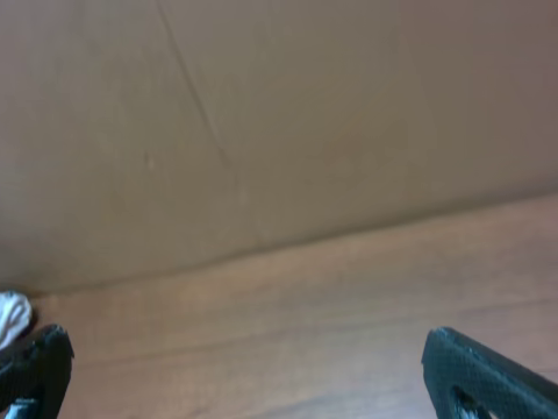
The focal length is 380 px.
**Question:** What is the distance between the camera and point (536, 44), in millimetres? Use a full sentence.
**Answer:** Relative to the camera, point (536, 44) sits at a depth of 469 mm.

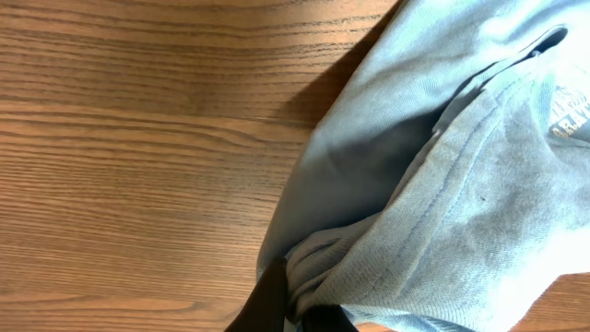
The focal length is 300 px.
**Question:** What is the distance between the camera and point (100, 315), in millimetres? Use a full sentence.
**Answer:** Relative to the camera, point (100, 315) sits at a depth of 255 mm.

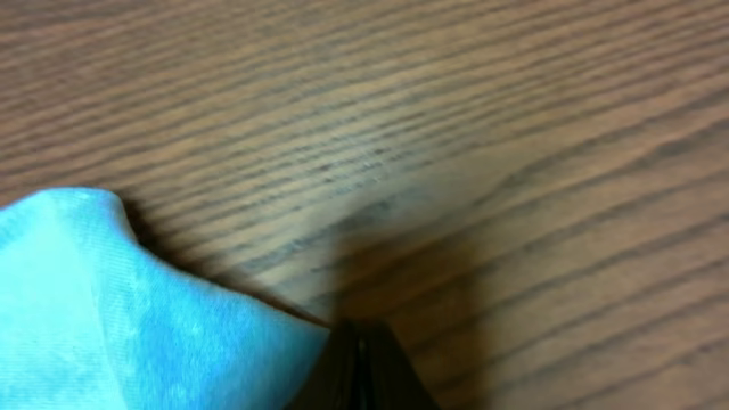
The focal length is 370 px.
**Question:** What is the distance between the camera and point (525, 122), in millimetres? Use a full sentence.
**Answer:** Relative to the camera, point (525, 122) sits at a depth of 105 mm.

